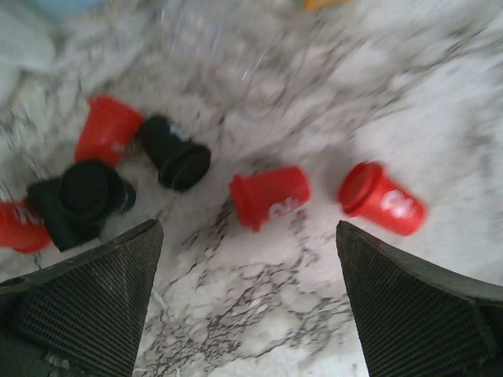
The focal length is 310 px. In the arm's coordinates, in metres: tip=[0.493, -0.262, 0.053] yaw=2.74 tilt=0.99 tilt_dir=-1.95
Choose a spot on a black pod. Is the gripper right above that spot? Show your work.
Black pod: pixel (182, 161)
Going straight down, the gripper lands at: (242, 226)
Gap right in the image ≈ -0.034 m
Gap up in the image ≈ 0.037 m
Image right, in the arm's axes = (cos(yaw), sin(yaw)) = (cos(2.74), sin(2.74)) = (-0.920, 0.391)
Image up, in the arm's axes = (-sin(yaw), cos(yaw)) = (-0.391, -0.920)
Move = gap right × image right + gap up × image up = -0.034 × (-0.920, 0.391) + 0.037 × (-0.391, -0.920) = (0.017, -0.047) m
Target = tip + move = (0.493, -0.262) + (0.017, -0.047) = (0.510, -0.309) m
Distance to move = √(0.017² + (-0.047)²) = 0.050 m
Lined up (within 0.02 m)? 0.050 ≥ 0.02, so no
